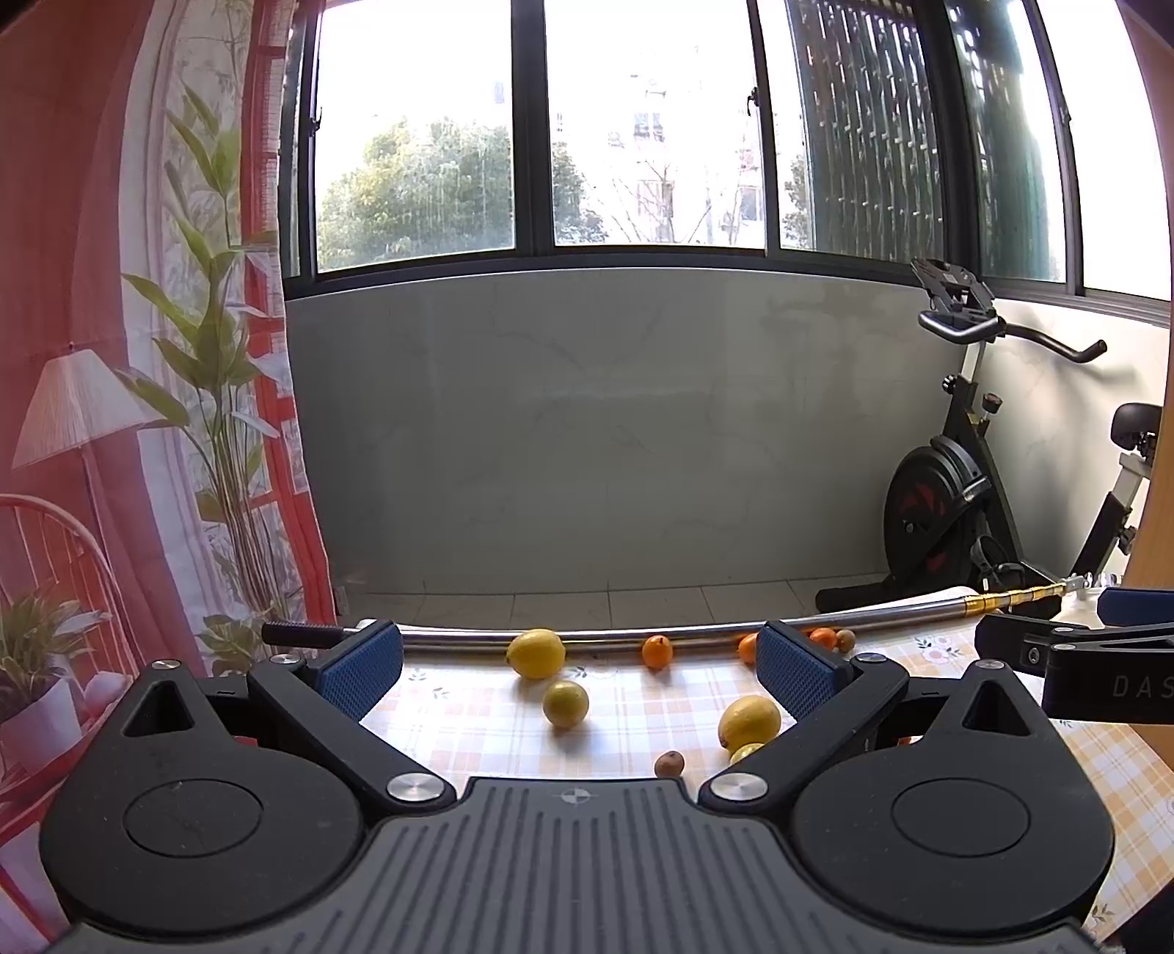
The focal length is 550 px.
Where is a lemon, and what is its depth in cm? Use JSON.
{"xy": [536, 654], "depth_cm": 58.8}
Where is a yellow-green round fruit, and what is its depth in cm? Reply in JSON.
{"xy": [564, 704], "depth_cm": 51.7}
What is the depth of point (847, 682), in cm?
9.3
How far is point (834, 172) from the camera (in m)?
1.374
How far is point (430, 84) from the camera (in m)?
1.304
